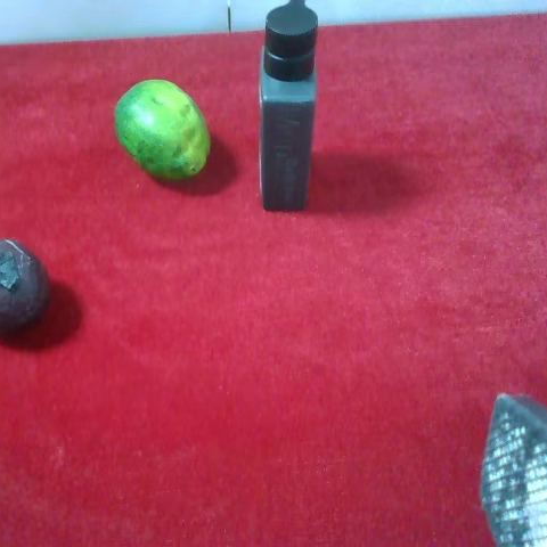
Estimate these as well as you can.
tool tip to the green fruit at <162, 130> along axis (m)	0.398
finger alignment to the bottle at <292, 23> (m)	0.062 right and 0.051 up
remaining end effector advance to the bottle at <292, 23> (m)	0.344
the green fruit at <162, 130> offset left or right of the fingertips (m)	0.019 left
